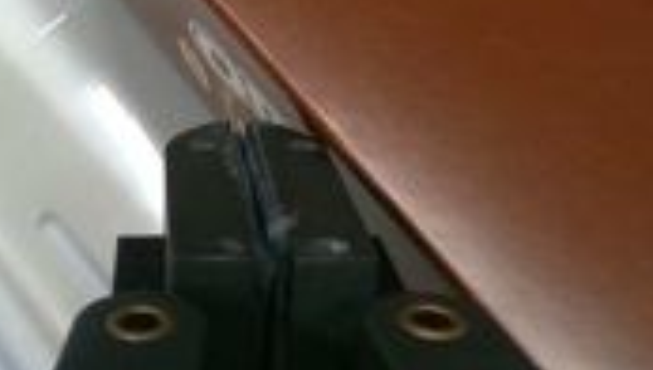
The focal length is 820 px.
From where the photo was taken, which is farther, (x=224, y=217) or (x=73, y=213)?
(x=73, y=213)

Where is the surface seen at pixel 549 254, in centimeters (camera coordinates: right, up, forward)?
(2.5, -0.8, 10.0)

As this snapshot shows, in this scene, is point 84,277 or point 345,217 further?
point 84,277

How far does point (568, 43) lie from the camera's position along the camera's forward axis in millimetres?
113

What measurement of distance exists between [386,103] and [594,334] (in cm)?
3.7

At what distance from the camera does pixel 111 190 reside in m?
0.150

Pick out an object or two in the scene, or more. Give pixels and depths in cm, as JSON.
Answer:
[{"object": "brown box", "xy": [564, 58], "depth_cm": 11.2}]

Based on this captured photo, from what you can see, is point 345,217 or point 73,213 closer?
point 345,217

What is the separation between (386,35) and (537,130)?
23mm

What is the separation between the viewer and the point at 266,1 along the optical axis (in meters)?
0.113

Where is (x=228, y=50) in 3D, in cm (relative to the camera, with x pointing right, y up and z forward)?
(-1.3, 1.8, 10.8)

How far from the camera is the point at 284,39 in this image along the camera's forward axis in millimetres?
111

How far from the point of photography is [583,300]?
0.284ft

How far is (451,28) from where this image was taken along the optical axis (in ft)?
0.370

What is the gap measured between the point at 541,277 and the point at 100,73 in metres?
0.100

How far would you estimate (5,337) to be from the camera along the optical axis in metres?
0.140

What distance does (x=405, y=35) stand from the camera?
112mm
